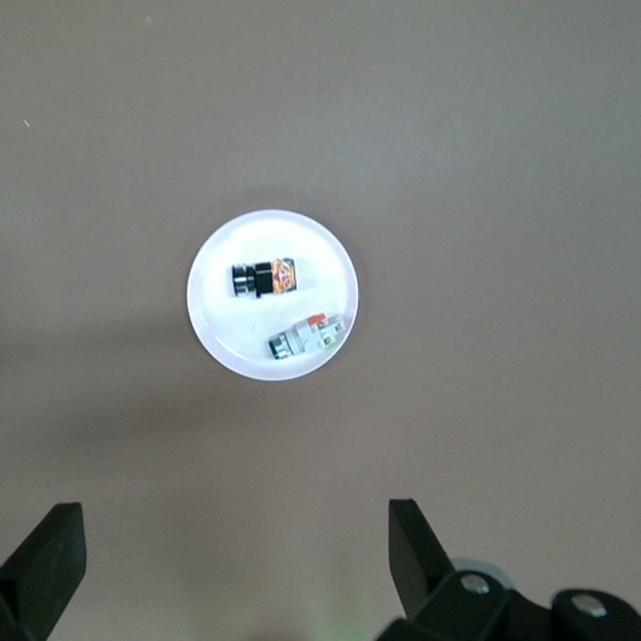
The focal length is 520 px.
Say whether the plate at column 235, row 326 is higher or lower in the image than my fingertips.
higher
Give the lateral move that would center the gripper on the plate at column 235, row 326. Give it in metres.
0.024 metres left
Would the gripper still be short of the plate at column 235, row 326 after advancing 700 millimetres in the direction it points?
no
